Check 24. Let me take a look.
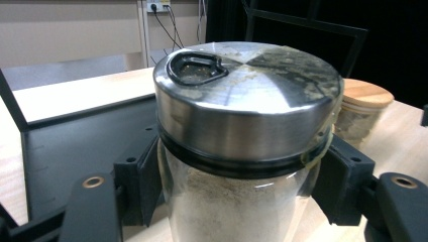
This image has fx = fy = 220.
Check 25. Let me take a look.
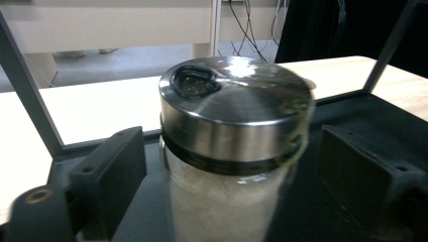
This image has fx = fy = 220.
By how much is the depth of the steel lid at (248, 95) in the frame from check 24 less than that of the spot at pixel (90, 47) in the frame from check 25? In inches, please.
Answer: 54 in
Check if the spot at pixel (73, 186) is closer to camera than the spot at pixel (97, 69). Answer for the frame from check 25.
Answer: Yes
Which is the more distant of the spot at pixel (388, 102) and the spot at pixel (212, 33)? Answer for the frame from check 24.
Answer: The spot at pixel (212, 33)
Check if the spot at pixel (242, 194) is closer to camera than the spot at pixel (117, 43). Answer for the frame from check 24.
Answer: Yes
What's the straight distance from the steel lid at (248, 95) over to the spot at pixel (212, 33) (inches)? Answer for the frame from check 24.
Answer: 62 in
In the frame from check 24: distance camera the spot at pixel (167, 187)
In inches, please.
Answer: 3 in
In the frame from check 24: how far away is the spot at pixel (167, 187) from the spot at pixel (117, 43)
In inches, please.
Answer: 69 in
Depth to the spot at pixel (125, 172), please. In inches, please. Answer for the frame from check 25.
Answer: 3 in
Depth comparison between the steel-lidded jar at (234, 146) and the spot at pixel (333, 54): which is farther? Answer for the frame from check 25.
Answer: The spot at pixel (333, 54)
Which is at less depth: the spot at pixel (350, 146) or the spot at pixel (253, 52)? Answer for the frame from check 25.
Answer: The spot at pixel (350, 146)
